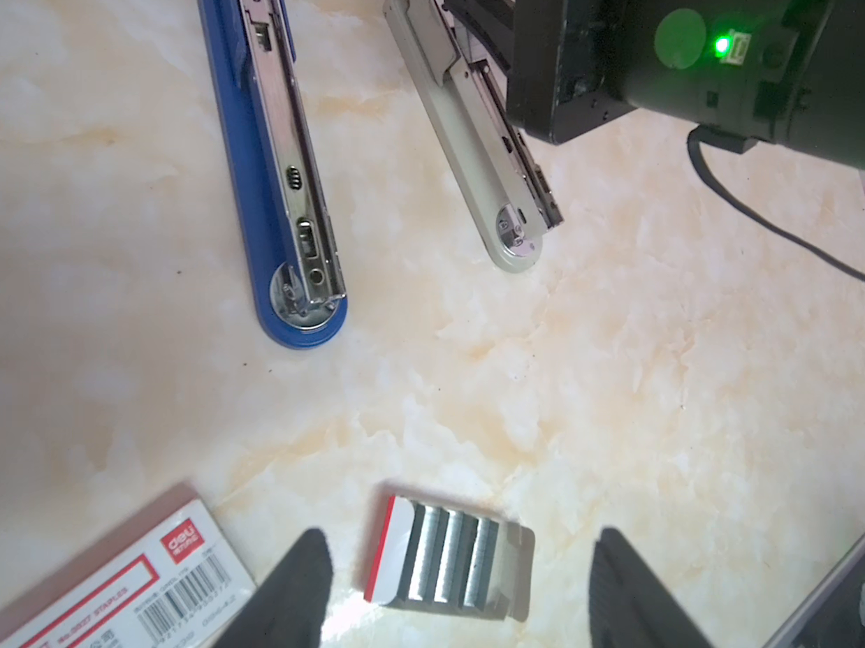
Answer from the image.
Before approaching the blue stapler at (x=277, y=184), the arm must first move 6.8 cm to the left and 3.8 cm up.
The forward offset of the blue stapler at (x=277, y=184) from the gripper's fingertips along the tool axis is 12.0 cm.
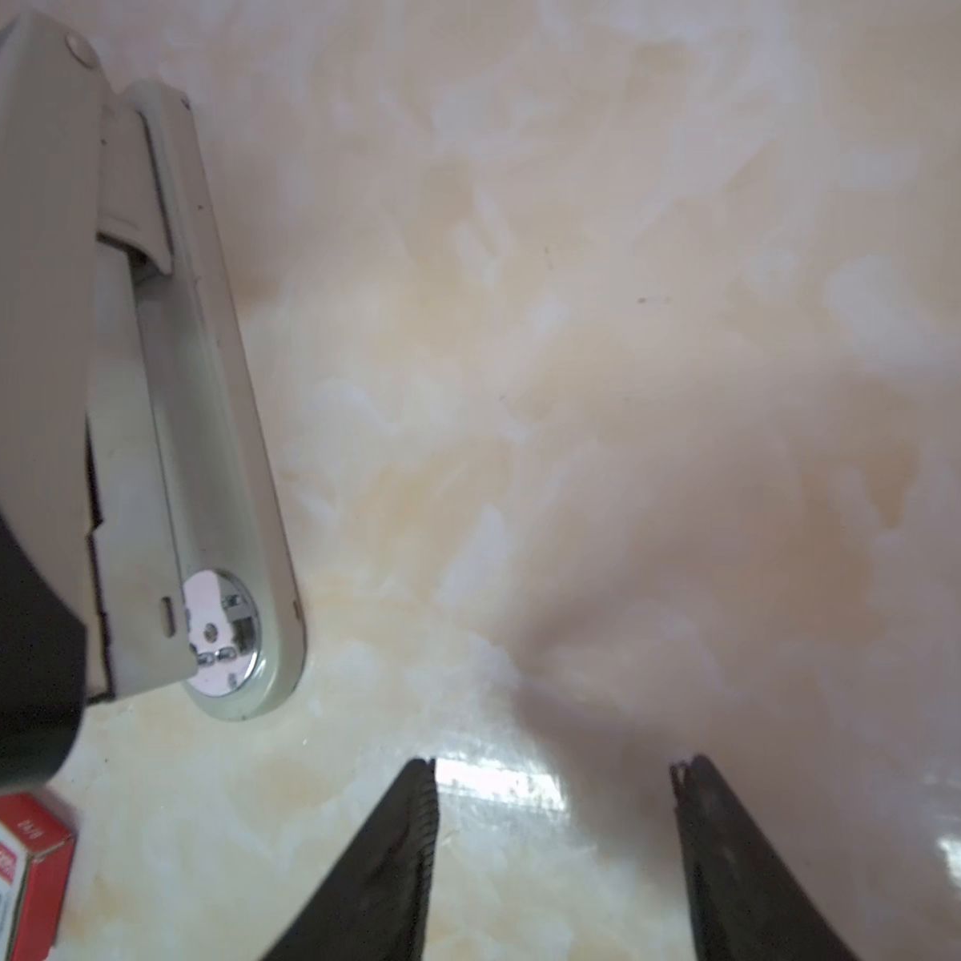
Before approaching the red label at (x=6, y=858), the arm must first move 15.7 cm to the left and 7.3 cm down.
The forward offset of the red label at (x=6, y=858) from the gripper's fingertips along the tool axis is 3.3 cm.
